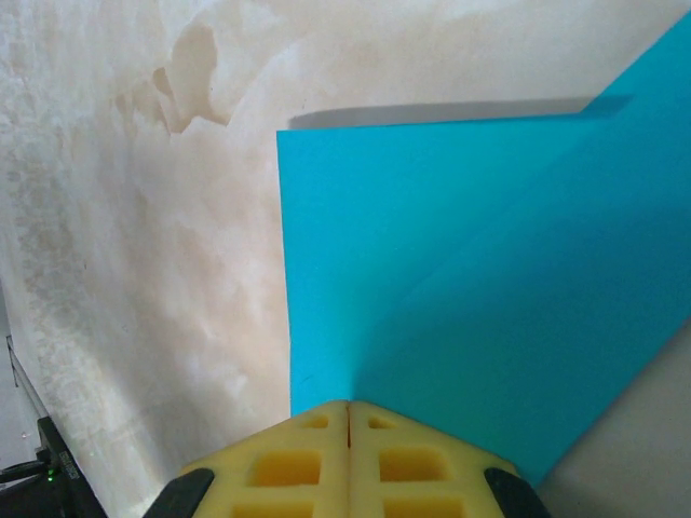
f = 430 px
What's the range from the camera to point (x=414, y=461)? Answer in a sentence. The estimated depth of point (x=414, y=461) from the camera is 0.072 metres.
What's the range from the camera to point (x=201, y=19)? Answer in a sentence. The estimated depth of point (x=201, y=19) from the camera is 0.111 metres.
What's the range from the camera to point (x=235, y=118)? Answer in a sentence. The estimated depth of point (x=235, y=118) from the camera is 0.107 metres.
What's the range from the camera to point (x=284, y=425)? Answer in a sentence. The estimated depth of point (x=284, y=425) from the camera is 0.078 metres.
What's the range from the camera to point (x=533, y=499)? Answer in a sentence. The estimated depth of point (x=533, y=499) from the camera is 0.057 metres.
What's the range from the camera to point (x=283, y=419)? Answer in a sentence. The estimated depth of point (x=283, y=419) from the camera is 0.117 metres.
